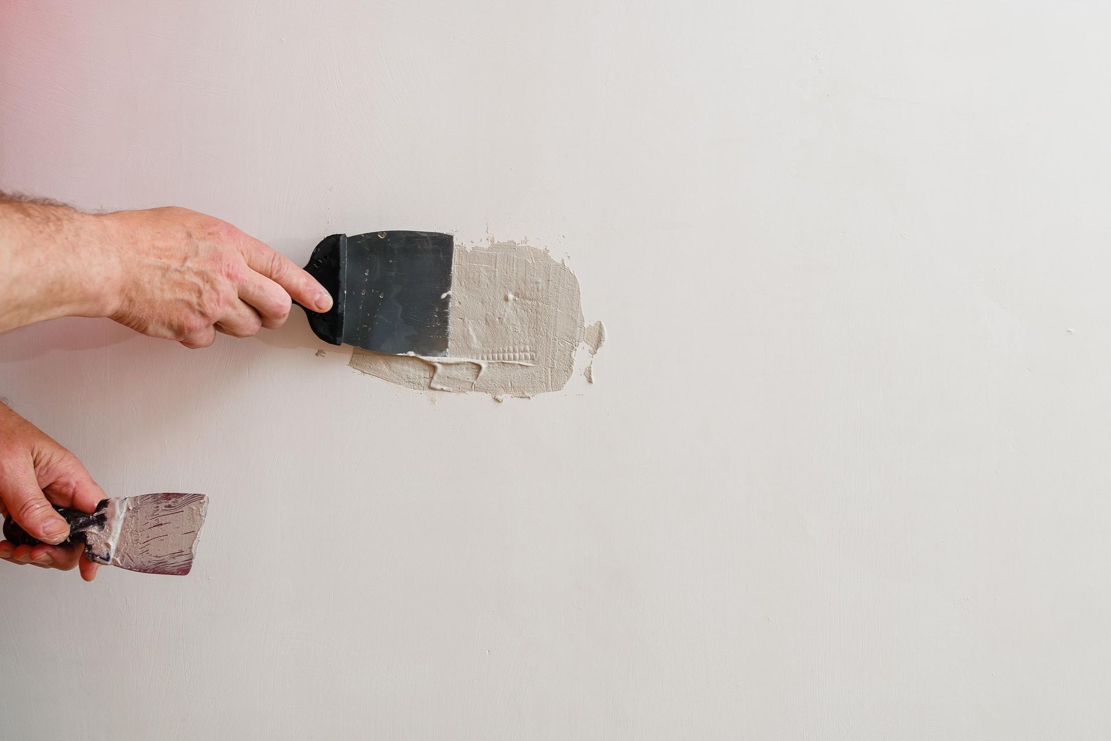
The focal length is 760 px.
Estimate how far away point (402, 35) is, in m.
0.640
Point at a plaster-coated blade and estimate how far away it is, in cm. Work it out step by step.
Pixel: (149, 532)
Opposite edges: (85, 545), (203, 522)
Size in pixels = sqrt((203 - 85)^2 + (545 - 522)^2) = 120 px
Physical size: about 9.1 cm
Distance = focal length * physical size / size in pixels = 760 * 9.1 / 120 = 57.6 cm
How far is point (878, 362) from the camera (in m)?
0.611
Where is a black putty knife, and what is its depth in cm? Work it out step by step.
Pixel: (386, 291)
Opposite edges: (305, 269), (449, 299)
Size in pixels = sqrt((449 - 305)^2 + (299 - 269)^2) = 147 px
Physical size: about 12.1 cm
Distance = focal length * physical size / size in pixels = 760 * 12.1 / 147 = 62.6 cm
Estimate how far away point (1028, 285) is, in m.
0.606
